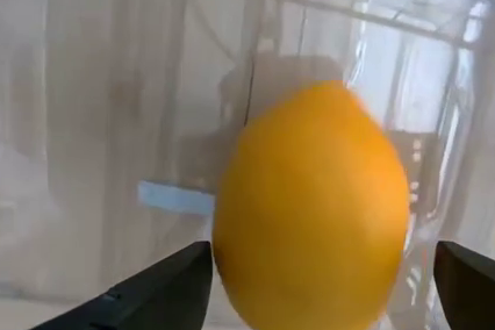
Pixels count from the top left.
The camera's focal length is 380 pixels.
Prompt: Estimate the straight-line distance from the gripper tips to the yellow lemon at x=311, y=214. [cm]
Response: 1.9 cm

